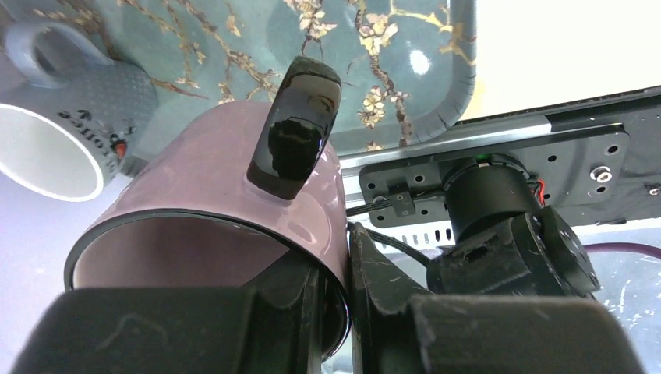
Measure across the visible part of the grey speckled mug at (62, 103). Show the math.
Physical size ≈ 9.5 cm
Endpoints: (20, 183), (94, 45)
Size in the image = √((94 - 20)² + (183 - 45)²) = 157 px
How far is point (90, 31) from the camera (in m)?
0.23
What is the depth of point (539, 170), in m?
0.27
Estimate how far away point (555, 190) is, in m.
0.28
